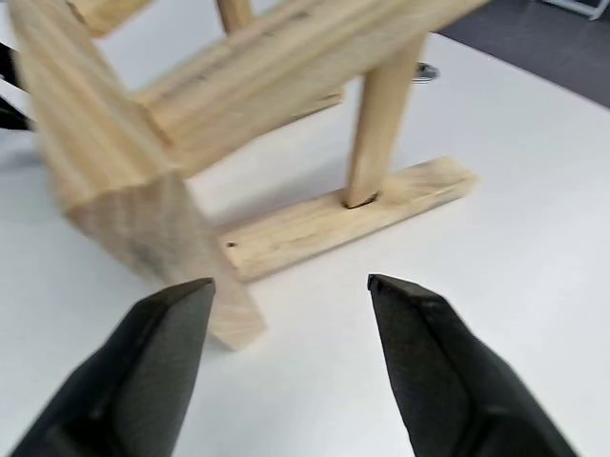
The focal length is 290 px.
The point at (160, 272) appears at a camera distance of 10.2 centimetres.
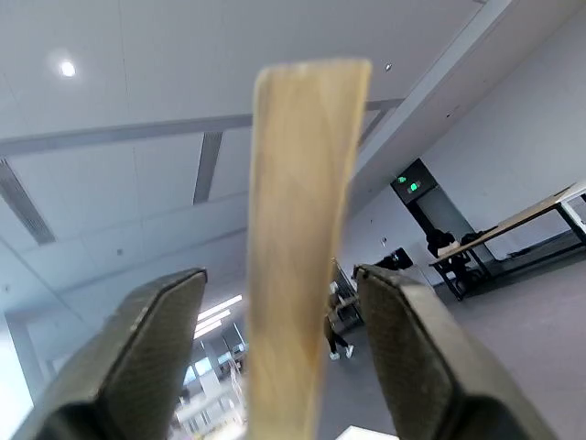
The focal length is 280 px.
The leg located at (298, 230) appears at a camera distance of 8.5 centimetres.
